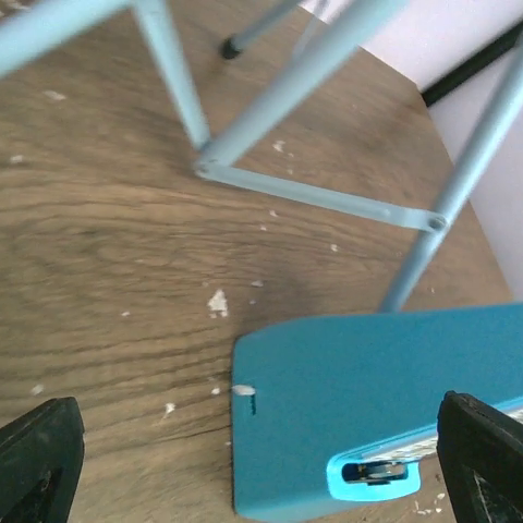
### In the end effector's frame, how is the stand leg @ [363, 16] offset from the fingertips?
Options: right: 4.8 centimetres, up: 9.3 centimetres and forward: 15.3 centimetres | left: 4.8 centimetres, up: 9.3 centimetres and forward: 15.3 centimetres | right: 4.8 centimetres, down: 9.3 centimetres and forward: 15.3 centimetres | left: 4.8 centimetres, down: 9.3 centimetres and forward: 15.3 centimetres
right: 4.8 centimetres, up: 9.3 centimetres and forward: 15.3 centimetres

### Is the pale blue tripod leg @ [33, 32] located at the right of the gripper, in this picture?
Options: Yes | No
No

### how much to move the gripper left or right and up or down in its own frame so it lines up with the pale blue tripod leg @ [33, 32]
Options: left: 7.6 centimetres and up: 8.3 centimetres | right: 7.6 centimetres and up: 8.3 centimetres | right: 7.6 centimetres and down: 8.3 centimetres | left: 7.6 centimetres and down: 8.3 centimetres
left: 7.6 centimetres and up: 8.3 centimetres

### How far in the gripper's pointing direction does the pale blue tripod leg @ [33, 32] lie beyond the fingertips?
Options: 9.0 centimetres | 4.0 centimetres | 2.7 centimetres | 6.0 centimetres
9.0 centimetres

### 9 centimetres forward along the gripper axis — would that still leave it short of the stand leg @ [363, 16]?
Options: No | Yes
Yes

